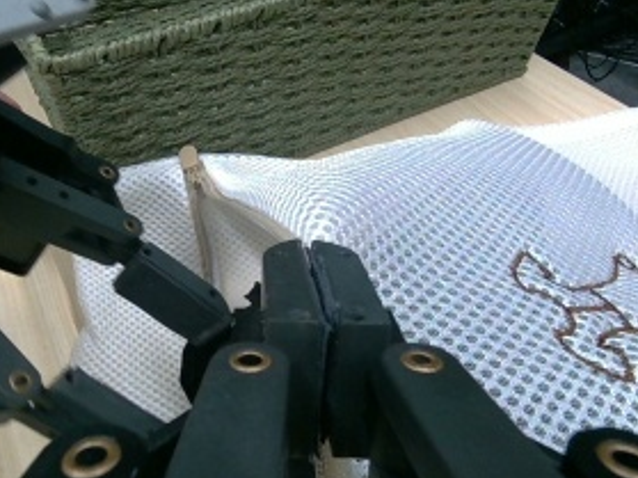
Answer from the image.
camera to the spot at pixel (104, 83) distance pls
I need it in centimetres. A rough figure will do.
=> 23 centimetres.
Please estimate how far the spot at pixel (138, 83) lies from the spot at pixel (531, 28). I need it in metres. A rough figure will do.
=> 0.31 metres.
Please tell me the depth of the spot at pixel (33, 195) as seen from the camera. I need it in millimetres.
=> 137 millimetres.
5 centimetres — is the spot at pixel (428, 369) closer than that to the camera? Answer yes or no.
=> No.
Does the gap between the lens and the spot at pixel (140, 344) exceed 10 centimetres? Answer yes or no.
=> Yes.
